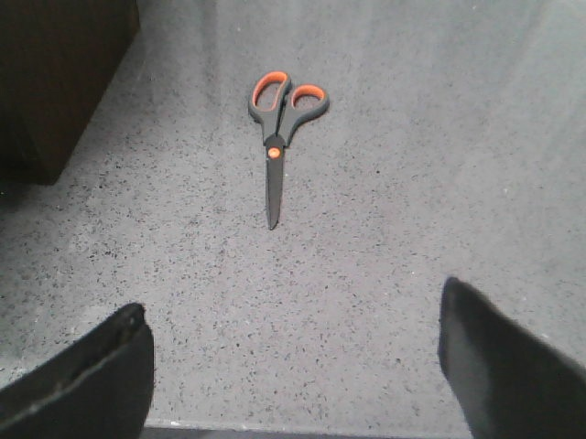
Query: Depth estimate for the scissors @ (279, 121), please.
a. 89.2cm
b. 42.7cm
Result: b
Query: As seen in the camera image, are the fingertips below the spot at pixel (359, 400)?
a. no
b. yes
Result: a
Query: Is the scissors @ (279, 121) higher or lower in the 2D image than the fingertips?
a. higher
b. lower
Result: a
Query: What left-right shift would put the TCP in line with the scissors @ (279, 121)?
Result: 1.5cm to the left
